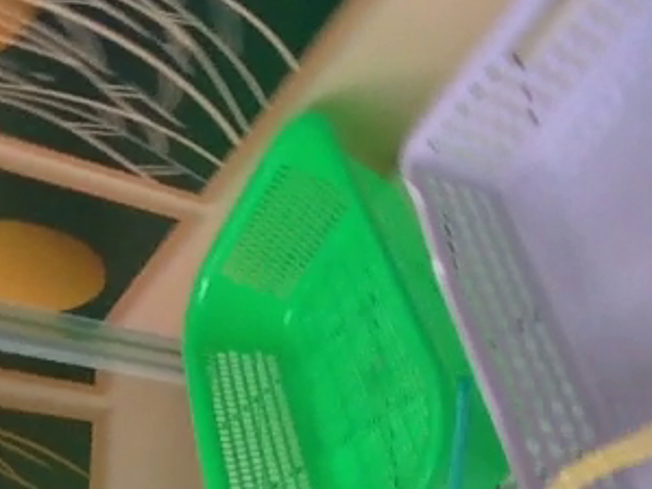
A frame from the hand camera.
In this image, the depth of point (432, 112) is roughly 56.9 centimetres.
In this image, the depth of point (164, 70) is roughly 68.5 centimetres.
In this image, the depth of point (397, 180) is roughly 77.2 centimetres.
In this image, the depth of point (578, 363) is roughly 50.9 centimetres.
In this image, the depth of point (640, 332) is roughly 48.3 centimetres.
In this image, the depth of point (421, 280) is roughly 56.4 centimetres.
